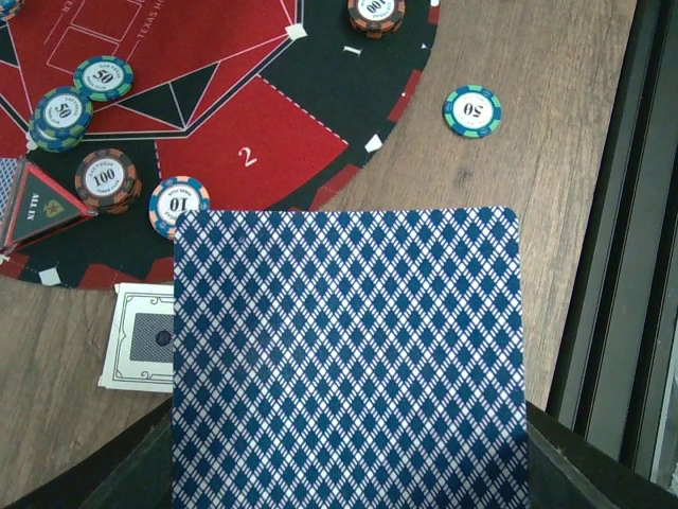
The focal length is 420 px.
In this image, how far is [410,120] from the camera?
0.29 m

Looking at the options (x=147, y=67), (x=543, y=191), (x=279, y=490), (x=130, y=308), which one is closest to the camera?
(x=279, y=490)

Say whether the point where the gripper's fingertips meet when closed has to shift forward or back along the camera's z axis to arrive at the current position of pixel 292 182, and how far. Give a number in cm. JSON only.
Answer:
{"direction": "forward", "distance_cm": 19.1}

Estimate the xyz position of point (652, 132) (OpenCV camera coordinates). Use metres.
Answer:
(0.215, -0.088, 0.285)

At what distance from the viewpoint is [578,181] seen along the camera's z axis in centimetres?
28.1

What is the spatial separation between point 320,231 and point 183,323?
0.03 m

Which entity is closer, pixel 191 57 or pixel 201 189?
pixel 201 189

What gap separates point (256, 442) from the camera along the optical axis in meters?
0.07

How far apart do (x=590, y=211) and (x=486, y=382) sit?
0.26 metres

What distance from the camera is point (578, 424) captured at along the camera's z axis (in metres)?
0.25

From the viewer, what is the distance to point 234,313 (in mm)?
72

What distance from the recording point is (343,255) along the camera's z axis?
0.242 feet

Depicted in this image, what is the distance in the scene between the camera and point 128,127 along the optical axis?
0.30 meters

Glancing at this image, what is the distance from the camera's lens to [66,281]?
278mm

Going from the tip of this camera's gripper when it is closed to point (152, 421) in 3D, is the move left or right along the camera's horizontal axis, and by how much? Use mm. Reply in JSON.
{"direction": "left", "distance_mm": 34}

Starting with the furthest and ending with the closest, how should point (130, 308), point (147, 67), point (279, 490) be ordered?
1. point (147, 67)
2. point (130, 308)
3. point (279, 490)

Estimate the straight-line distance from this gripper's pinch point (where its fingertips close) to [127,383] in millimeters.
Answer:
204

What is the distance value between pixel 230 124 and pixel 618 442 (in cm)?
32.6

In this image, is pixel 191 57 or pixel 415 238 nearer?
pixel 415 238

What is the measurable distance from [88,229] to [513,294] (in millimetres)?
298

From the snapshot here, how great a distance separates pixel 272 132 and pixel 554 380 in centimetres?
25.0

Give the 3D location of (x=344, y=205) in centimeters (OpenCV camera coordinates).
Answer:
(0.1, -3.6, 28.3)

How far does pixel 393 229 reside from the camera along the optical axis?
0.07 m

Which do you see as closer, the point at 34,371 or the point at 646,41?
the point at 34,371

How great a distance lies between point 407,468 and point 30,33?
1.349ft

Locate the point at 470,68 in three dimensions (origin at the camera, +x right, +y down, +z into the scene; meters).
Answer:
(0.093, -0.138, 0.300)

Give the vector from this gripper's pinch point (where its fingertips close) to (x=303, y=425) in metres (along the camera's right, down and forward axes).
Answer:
(-0.007, -0.006, -0.025)
